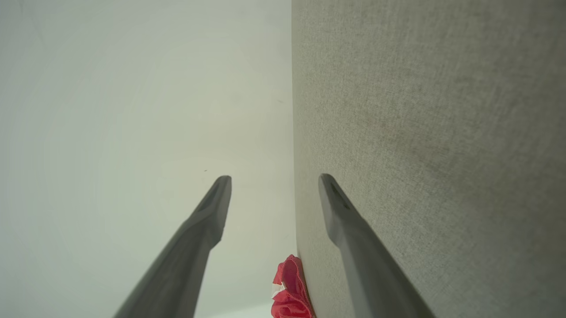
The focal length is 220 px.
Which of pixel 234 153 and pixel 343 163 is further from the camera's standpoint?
pixel 234 153

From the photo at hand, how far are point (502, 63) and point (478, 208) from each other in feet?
0.20

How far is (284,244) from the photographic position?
3.127 ft

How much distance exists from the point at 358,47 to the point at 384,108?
5.3 cm

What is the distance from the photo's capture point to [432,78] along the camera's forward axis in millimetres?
107

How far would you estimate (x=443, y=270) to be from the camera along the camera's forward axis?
0.12 meters

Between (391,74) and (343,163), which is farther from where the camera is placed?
(343,163)

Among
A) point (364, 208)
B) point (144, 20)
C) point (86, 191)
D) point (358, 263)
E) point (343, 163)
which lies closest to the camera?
point (358, 263)

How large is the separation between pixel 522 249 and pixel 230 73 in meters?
0.59

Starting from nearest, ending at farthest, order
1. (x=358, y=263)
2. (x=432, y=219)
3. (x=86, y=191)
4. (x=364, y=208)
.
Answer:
(x=358, y=263) → (x=432, y=219) → (x=364, y=208) → (x=86, y=191)

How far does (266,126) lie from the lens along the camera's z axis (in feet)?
2.10

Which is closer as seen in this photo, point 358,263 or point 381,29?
point 358,263

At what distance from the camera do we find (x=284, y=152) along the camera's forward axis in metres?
0.69

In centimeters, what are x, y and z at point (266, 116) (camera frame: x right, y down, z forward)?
(-5.0, -17.2, 62.2)

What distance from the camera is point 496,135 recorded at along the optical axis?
0.09 meters

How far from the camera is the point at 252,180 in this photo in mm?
739

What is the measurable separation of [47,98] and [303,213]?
65.0 cm

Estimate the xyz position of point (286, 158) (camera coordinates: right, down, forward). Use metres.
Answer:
(0.009, -0.058, 0.708)

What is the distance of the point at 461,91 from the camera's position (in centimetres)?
9.5

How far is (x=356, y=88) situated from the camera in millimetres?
169

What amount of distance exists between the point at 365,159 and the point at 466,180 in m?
0.08

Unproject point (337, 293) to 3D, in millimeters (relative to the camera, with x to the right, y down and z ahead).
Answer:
(73, 160, 294)

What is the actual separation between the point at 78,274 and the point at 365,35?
1.20 meters
